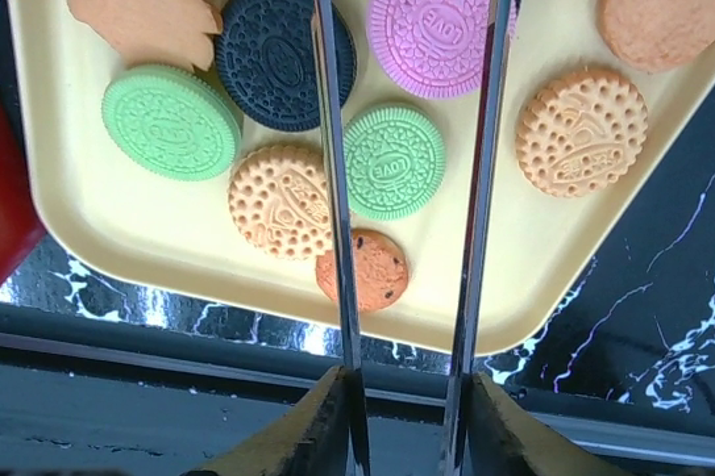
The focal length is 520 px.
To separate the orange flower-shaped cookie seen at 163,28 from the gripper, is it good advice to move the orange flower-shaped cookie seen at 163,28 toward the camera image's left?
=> yes
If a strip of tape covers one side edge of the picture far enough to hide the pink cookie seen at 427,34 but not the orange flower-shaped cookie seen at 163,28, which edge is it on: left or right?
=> right
